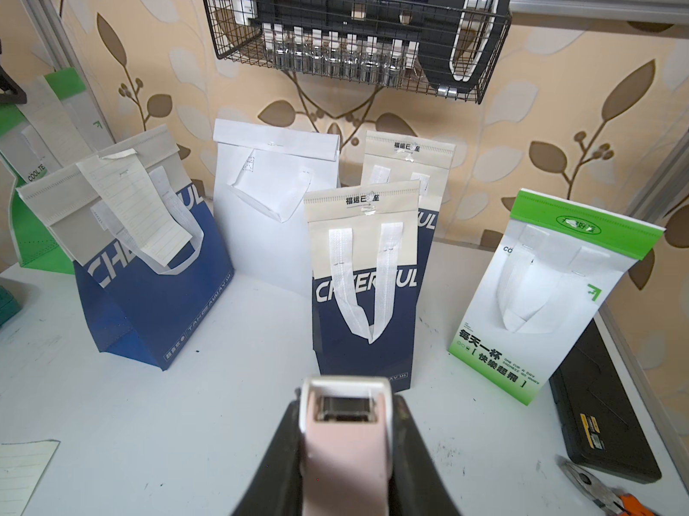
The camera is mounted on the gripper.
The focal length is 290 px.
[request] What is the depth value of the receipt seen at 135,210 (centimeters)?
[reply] Maybe 35.8 cm.
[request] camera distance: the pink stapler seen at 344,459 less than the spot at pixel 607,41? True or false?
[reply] true
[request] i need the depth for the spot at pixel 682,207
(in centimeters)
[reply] It's roughly 45.9 cm from the lens.
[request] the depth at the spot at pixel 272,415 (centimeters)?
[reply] Estimated at 39.9 cm.
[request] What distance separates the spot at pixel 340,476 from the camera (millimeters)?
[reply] It's roughly 69 mm from the lens.
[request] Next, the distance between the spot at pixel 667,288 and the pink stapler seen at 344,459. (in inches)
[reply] ~25.2 in
